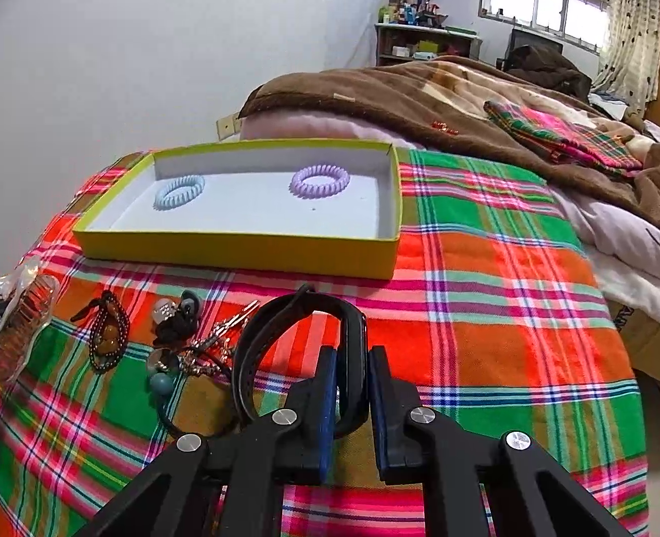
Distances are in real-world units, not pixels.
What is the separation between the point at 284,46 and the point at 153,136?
78.3 cm

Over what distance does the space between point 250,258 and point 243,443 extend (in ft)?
0.465

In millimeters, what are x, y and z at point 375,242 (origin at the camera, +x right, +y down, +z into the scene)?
(26, -15, 175)

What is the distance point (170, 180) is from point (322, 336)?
27.3 centimetres

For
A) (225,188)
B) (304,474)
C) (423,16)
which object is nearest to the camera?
(304,474)

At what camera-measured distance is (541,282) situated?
7.33 inches

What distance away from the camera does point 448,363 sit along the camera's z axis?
0.493 feet

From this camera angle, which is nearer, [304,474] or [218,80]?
[304,474]

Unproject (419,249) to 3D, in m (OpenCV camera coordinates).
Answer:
(0.064, -0.014, 0.216)

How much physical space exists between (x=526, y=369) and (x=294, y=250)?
0.153m

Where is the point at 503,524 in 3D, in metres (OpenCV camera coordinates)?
(0.039, 0.059, 0.045)

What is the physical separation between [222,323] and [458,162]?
29.7cm

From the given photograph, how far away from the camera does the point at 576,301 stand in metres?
0.172

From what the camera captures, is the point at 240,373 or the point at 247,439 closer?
the point at 247,439

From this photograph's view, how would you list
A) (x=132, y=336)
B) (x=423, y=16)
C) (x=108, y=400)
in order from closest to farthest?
1. (x=108, y=400)
2. (x=132, y=336)
3. (x=423, y=16)

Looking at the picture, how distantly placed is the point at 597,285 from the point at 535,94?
979 mm

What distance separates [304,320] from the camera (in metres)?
0.177

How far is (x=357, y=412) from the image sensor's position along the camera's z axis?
101 mm

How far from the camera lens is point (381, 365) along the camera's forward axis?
0.104m

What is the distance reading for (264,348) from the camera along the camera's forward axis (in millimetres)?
128

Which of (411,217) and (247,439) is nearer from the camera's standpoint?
(247,439)

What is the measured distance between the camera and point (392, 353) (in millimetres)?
158

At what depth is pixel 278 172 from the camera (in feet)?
0.998
